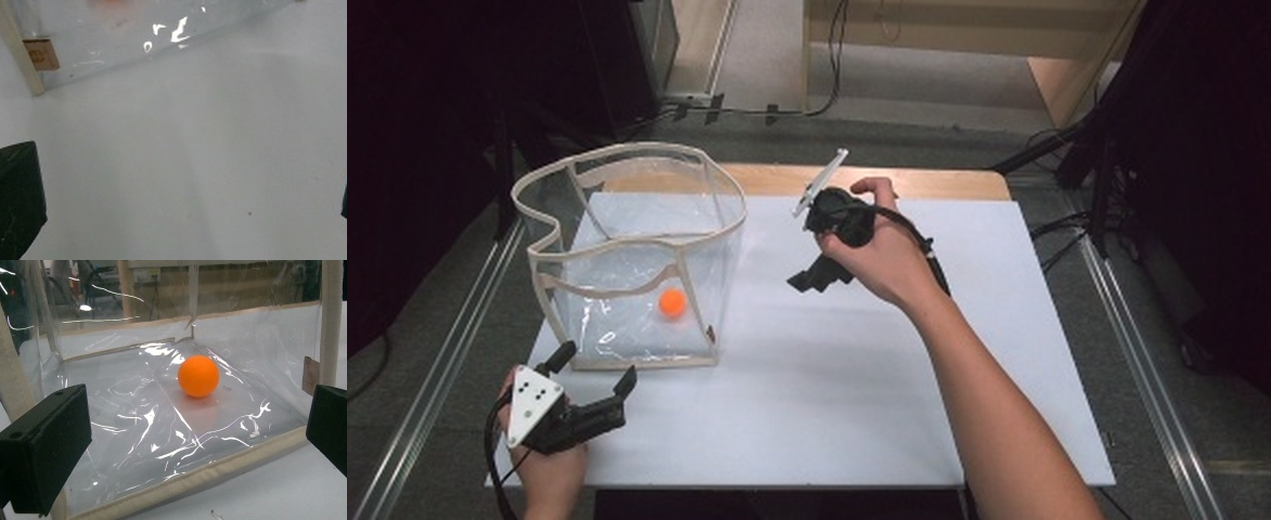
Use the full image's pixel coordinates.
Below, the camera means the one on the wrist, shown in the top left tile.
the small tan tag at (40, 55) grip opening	1.8 cm
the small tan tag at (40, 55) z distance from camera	21.7 cm
